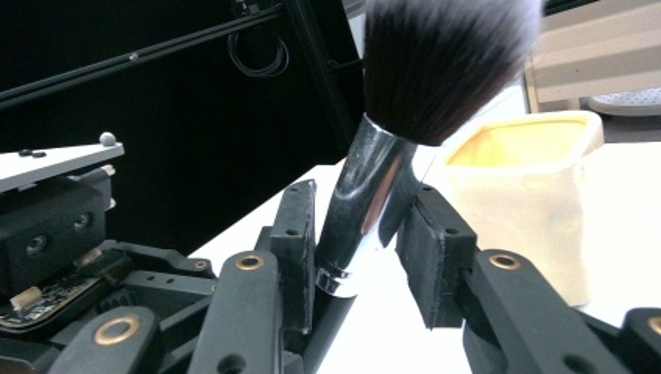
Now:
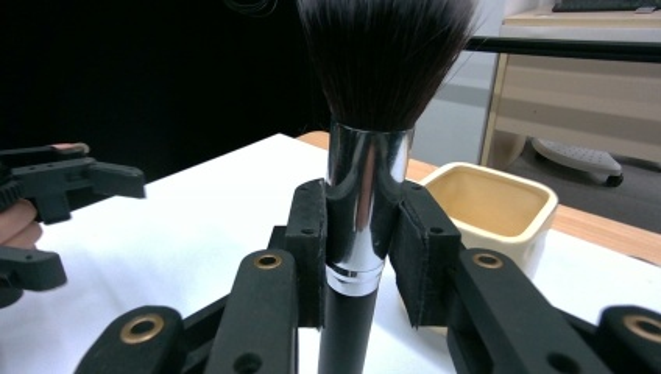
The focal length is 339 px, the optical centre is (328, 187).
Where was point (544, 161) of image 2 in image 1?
[609, 118]
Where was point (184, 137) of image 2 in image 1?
[240, 200]
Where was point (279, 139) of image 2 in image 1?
[319, 169]
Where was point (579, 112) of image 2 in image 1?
[630, 54]
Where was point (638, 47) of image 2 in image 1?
out of view
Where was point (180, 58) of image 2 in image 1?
[219, 131]
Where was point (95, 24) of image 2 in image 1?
[146, 124]
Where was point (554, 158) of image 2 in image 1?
[620, 112]
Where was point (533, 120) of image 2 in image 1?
[579, 79]
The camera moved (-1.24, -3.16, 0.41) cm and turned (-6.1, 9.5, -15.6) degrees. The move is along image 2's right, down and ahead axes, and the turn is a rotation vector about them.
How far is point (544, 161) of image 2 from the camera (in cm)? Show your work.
In image 1: (609, 118)
Lens distortion: small
Corrected for the turn = (609, 118) rotated by (6.1, -9.5, 15.6) degrees = (540, 154)
Shift in y = 154 - 161 = -7 px, too small to triangulate
Estimated depth ≈ 181.9 cm
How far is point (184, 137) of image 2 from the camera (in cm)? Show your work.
In image 1: (240, 200)
Lens distortion: small
Corrected for the turn = (240, 200) rotated by (6.1, -9.5, 15.6) degrees = (181, 130)
Shift in y = 130 - 137 = -7 px, too small to triangulate
Estimated depth ≈ 138.4 cm
